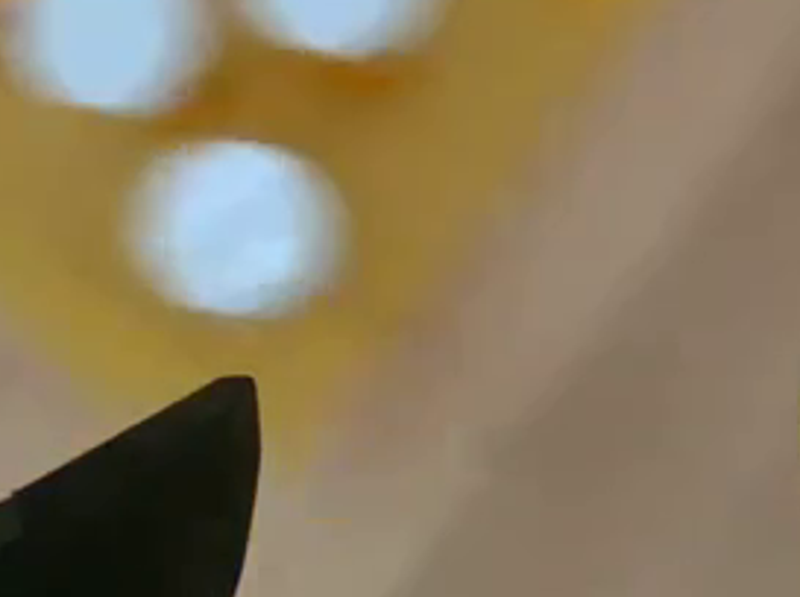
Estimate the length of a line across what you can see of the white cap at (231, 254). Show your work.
True size ≈ 4.3 cm
Edge pixels: (222, 315), (250, 145)
Size in pixels = √((250 - 222)² + (315 - 145)²) = 172 px
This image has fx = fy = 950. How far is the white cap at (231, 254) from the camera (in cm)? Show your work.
Depth = focal length × true size / size in pixels = 950 × 4.3 / 172 = 23.8 cm
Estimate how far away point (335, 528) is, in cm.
30.1
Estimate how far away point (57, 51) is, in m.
0.240
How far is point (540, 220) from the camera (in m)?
0.309
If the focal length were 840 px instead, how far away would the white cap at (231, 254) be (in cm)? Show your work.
Depth = focal length × true size / size in pixels = 840 × 4.3 / 172 = 21.0 cm
